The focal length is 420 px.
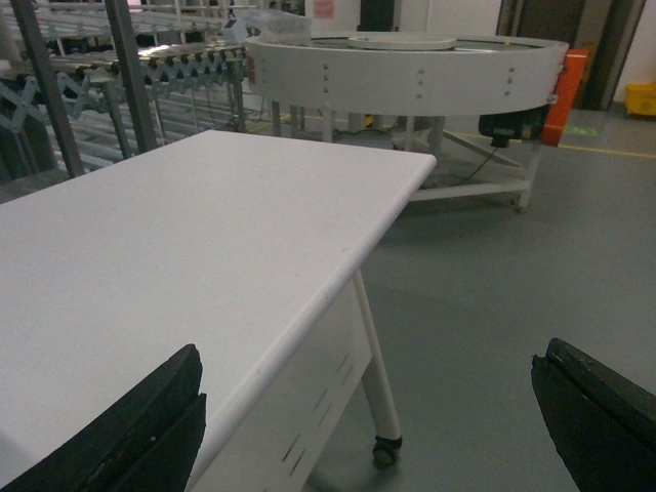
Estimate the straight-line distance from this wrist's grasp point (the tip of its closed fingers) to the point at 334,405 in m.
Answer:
0.670

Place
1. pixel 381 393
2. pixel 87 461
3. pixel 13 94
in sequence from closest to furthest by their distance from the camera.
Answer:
pixel 87 461 < pixel 381 393 < pixel 13 94

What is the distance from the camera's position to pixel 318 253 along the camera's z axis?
1.454ft

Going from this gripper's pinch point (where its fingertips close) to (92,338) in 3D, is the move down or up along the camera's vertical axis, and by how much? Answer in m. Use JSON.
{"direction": "down", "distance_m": 0.044}

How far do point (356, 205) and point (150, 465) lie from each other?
0.490 m

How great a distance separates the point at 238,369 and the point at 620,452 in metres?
0.260

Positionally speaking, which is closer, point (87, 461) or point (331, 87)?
point (87, 461)

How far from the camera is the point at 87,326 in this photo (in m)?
0.345

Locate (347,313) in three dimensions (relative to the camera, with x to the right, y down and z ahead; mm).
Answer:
(16, 105, 772)

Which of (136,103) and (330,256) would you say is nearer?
(330,256)

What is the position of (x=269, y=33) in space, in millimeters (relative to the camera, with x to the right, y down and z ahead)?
(-325, -1034, 1890)

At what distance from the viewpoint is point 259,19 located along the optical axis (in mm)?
1867

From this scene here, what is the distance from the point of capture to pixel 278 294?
1.245ft

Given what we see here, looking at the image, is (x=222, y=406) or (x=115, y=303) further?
(x=115, y=303)

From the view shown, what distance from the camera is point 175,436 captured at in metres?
0.085

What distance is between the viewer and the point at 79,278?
410 millimetres

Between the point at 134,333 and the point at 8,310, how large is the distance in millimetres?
133

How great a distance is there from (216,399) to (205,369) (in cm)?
3.2

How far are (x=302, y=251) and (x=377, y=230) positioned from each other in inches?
4.03

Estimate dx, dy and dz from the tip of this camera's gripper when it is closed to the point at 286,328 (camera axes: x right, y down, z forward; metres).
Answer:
(-0.052, 0.036, 0.238)

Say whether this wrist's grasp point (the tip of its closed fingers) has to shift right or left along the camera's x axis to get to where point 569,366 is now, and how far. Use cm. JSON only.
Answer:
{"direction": "right", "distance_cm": 4.1}

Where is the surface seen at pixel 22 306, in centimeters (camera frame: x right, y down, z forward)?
(-28.8, 4.5, 37.0)

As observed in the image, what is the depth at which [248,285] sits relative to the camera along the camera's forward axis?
394mm

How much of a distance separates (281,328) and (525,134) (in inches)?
81.68

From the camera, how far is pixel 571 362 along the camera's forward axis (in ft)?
0.294

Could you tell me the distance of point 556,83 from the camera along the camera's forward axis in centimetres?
195.1

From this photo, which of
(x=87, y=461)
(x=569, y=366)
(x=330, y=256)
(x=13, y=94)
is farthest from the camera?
(x=13, y=94)
